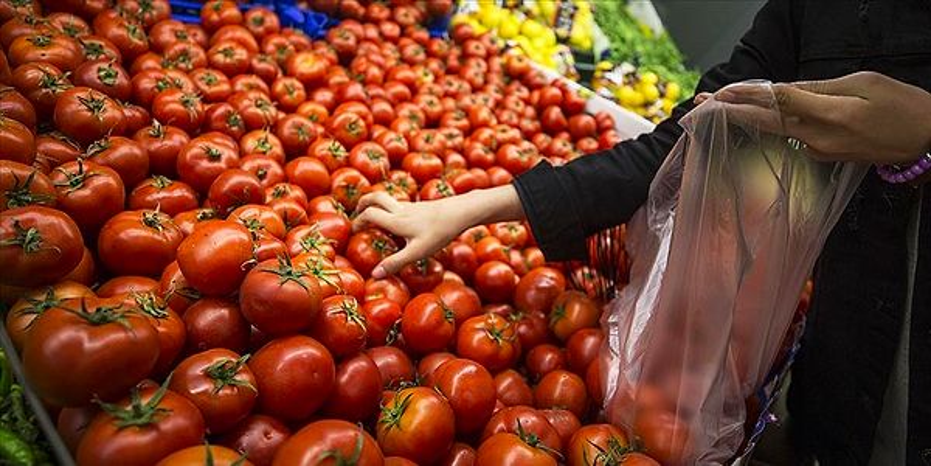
Q: How wide is the red tomato at [89, 351] from the gripper's point of view?
A: About 7.8 cm
